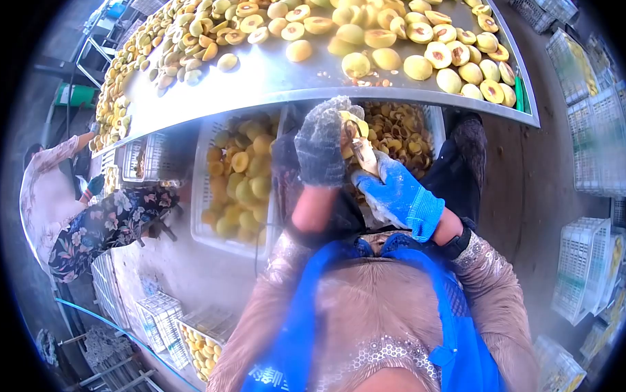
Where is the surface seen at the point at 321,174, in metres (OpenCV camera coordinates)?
(0.010, -0.026, 0.251)

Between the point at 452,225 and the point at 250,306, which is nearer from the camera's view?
the point at 452,225

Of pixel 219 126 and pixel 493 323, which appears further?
pixel 219 126

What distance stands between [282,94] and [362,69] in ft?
0.591

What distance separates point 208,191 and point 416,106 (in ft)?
2.667

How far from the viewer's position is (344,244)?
311 millimetres

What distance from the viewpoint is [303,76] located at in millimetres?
444

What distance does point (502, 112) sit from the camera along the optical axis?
0.914ft

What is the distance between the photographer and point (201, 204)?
732mm

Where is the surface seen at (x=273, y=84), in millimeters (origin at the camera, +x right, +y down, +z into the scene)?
(-102, -276, 464)

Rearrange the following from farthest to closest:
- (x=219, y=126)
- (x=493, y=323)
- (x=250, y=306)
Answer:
(x=219, y=126)
(x=250, y=306)
(x=493, y=323)

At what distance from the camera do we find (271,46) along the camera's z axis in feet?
1.502

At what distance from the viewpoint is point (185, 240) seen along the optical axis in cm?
113.8

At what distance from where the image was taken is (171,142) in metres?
0.956

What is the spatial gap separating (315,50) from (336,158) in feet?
1.222

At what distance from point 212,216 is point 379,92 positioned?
28.44 inches

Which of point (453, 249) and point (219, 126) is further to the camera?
point (219, 126)

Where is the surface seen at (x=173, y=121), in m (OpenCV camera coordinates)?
(-0.475, -0.253, 0.570)

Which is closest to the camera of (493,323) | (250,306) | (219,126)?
(493,323)

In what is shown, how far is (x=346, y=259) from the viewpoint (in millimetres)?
314

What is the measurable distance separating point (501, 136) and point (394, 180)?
0.825 meters

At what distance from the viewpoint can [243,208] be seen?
26.42 inches

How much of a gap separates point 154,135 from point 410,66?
1195 millimetres
